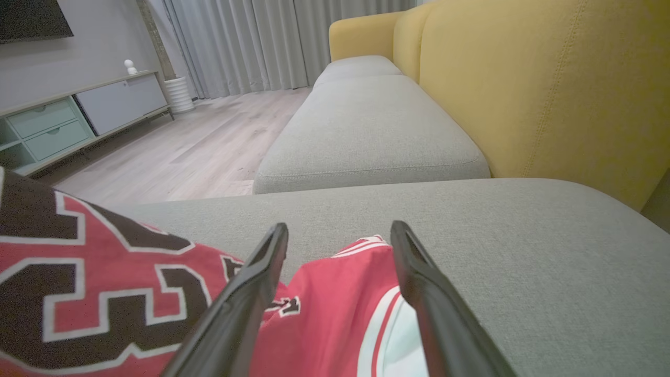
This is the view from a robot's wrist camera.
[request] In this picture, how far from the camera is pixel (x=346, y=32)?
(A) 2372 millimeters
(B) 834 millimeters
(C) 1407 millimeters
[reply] (A)
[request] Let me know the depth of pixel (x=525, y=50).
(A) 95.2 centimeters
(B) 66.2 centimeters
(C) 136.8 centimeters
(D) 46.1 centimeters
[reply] (D)
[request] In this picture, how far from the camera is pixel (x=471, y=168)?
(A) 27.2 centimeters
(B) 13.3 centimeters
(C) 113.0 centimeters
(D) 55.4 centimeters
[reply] (D)
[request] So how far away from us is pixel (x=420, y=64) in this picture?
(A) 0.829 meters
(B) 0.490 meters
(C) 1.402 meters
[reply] (C)
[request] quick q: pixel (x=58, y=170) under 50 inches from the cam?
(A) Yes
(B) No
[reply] (B)
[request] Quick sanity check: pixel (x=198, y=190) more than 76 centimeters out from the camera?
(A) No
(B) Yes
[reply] (B)
